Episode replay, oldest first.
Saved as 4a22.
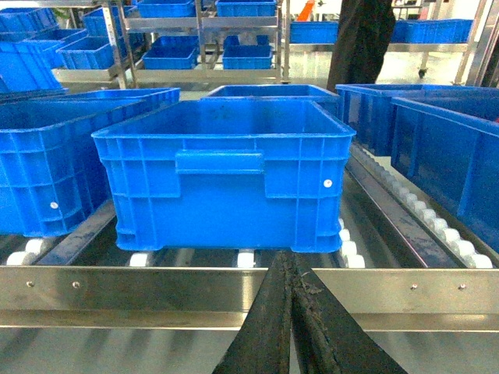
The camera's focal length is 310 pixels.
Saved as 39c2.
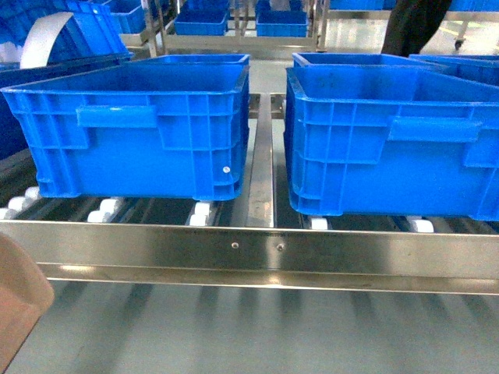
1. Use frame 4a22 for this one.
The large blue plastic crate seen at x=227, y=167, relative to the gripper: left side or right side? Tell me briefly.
Going by the photo, left.
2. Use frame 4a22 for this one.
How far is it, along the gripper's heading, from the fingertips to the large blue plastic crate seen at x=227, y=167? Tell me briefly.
25.1 centimeters or so.
